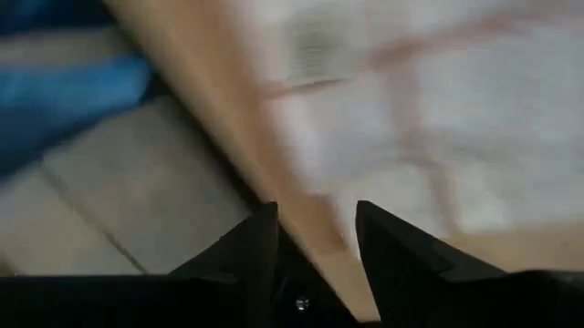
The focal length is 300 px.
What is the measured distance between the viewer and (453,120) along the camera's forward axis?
0.359 feet

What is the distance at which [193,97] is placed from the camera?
140 millimetres

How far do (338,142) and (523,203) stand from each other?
7.8 centimetres

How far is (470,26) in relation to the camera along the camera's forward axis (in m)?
0.093

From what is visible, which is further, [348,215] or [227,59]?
[348,215]

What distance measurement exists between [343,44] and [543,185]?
93 millimetres

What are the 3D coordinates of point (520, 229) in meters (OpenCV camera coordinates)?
(0.097, 0.027, 0.124)

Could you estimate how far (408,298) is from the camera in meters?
0.068

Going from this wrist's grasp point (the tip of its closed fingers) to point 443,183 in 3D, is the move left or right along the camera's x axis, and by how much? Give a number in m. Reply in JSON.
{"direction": "right", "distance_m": 0.053}

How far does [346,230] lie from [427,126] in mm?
69

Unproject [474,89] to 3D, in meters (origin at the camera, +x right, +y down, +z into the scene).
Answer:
(0.064, -0.026, 0.102)

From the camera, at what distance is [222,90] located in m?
0.133

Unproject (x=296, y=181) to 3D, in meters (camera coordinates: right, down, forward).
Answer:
(0.002, 0.008, 0.148)

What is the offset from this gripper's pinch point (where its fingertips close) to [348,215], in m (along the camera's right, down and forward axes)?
(0.018, 0.007, 0.040)

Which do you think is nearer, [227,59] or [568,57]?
[568,57]

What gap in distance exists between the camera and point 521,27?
89mm

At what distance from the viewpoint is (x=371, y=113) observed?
0.118 meters

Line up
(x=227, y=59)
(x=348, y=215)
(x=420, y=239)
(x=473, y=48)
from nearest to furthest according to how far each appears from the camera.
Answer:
(x=420, y=239)
(x=473, y=48)
(x=227, y=59)
(x=348, y=215)

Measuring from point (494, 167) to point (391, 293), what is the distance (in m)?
0.072

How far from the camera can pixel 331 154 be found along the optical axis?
0.437 ft

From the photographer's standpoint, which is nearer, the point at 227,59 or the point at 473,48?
the point at 473,48

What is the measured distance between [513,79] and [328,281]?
0.462ft

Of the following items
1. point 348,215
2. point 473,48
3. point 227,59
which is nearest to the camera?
point 473,48

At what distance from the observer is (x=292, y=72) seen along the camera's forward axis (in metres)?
0.119

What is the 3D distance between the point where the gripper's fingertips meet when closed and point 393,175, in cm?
4.2

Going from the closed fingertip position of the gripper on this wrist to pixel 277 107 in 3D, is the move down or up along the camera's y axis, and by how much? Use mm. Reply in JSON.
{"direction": "up", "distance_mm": 44}
